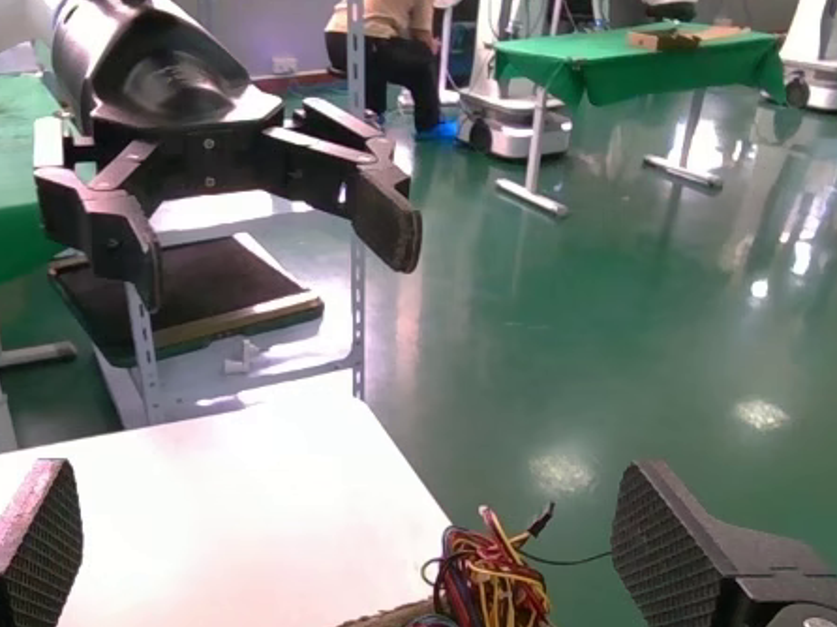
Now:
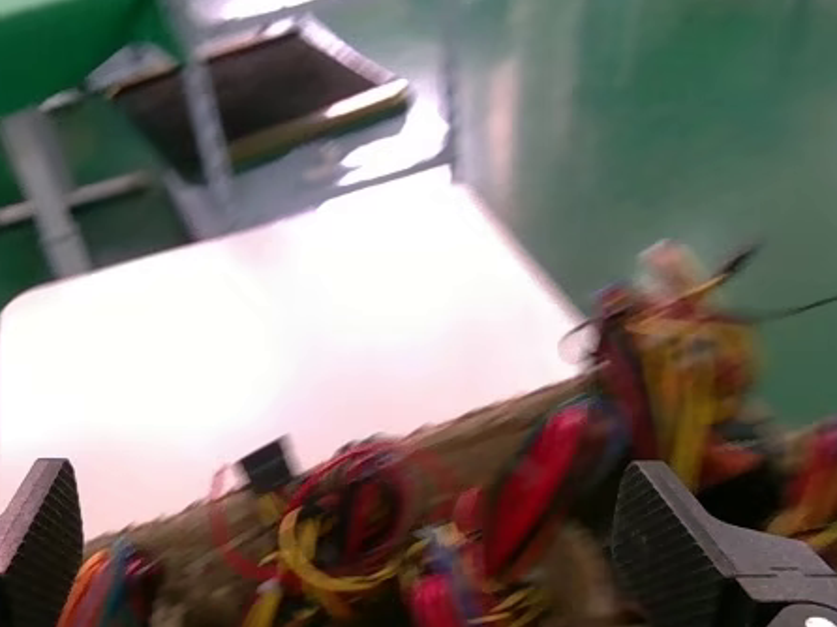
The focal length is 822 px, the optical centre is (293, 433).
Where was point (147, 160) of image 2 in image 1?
[79, 335]
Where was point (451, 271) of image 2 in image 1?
[349, 474]
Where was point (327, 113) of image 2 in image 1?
[249, 311]
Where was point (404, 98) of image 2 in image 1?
[319, 304]
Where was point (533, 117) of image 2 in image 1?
[434, 323]
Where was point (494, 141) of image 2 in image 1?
[398, 342]
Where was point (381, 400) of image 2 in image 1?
[282, 588]
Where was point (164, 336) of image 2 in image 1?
[89, 515]
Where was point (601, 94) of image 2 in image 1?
[493, 309]
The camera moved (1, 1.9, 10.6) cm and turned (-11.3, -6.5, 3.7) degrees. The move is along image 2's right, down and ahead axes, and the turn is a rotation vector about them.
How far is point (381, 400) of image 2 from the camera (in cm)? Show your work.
Match in image 1: (282, 588)
Lens distortion: small
Without the rotation = (282, 588) rotated by (11.3, 6.5, -3.7) degrees = (380, 422)
Shift in y = 422 - 400 = 22 px
Pixels from centre = 422 - 433 = -11 px
Depth = (focal length * move down - pixels from centre * move ahead) / shift = (822 * 1.9 - (-11) * 10.6) / 22 = (1561.8 - (-116.6)) / 22 = 1678.4 / 22 = 76.3 cm
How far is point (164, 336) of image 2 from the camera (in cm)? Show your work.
Match in image 1: (89, 515)
Lens distortion: small
Without the rotation = (89, 515) rotated by (11.3, 6.5, -3.7) degrees = (186, 362)
Shift in y = 362 - 336 = 26 px
Pixels from centre = 362 - 433 = -71 px
Depth = (focal length * move down - pixels from centre * move ahead) / shift = (822 * 1.9 - (-71) * 10.6) / 26 = (1561.8 - (-752.6)) / 26 = 2314.4 / 26 = 89.0 cm
